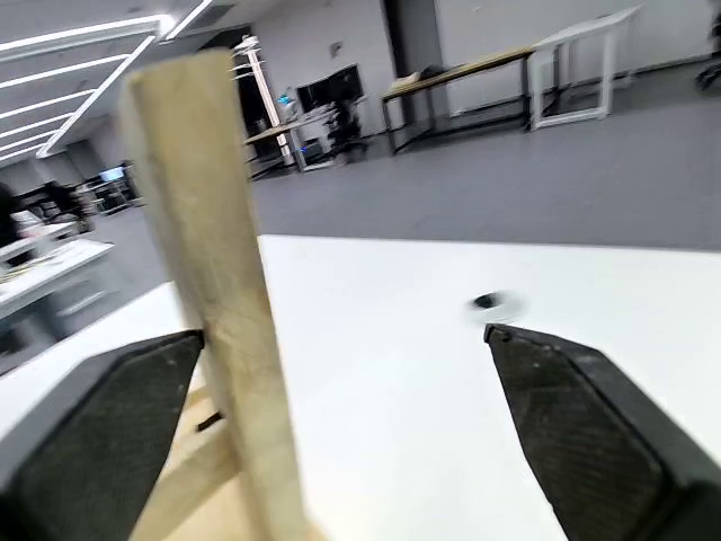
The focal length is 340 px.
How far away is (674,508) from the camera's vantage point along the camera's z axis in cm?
4.5

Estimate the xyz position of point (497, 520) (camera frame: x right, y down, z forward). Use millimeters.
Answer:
(77, 118, 185)

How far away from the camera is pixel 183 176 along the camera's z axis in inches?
3.31

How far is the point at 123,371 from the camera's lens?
6.7cm

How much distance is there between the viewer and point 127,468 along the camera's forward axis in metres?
0.07

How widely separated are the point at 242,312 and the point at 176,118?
5.0cm

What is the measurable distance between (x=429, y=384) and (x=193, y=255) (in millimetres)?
229

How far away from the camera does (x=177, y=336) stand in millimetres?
85

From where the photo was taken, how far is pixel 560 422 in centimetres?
6.8

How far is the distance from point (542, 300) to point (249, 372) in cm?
29.2

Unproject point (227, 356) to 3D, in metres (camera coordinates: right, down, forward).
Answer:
(-0.037, 0.016, 0.101)

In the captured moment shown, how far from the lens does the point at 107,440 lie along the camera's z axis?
6.3 centimetres

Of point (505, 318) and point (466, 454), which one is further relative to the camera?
point (505, 318)

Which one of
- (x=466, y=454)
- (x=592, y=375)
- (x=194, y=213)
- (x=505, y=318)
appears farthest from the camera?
(x=505, y=318)

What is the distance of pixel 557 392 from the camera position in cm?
6.9

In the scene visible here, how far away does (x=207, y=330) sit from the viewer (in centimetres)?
9.4

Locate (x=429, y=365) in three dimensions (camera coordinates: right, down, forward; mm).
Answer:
(66, 56, 295)

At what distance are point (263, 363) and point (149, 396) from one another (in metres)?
0.04

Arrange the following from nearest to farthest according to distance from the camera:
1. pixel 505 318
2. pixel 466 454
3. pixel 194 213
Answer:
pixel 194 213
pixel 466 454
pixel 505 318

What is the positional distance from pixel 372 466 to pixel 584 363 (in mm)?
199

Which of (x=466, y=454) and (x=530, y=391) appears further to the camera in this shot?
(x=466, y=454)
